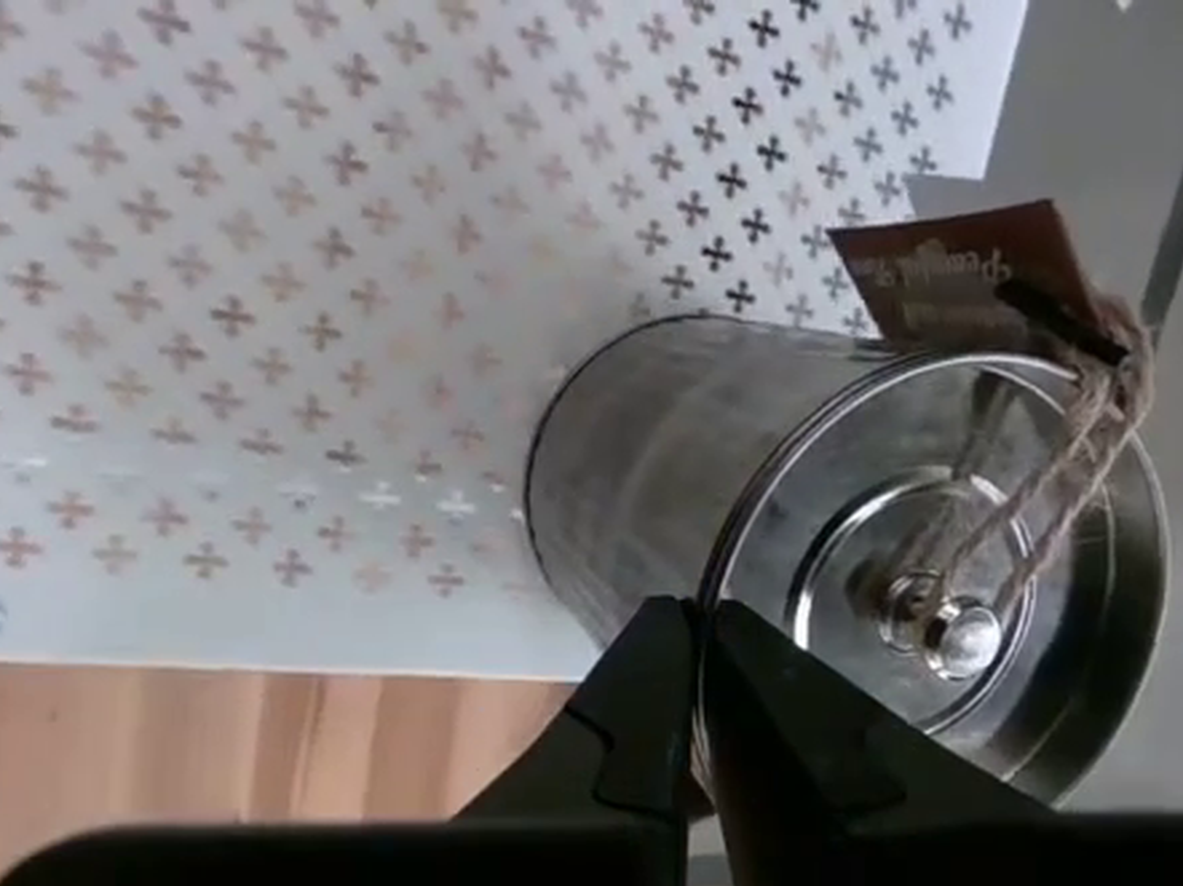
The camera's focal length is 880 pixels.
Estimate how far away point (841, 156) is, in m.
0.190
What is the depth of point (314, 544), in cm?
16.9
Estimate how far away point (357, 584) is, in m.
0.174
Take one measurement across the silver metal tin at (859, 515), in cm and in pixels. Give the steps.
True span ≈ 11.3 cm
Opposite edges: (552, 407), (1158, 620)
Span in the image = sqrt((1158 - 552)^2 + (620 - 407)^2) = 642 px
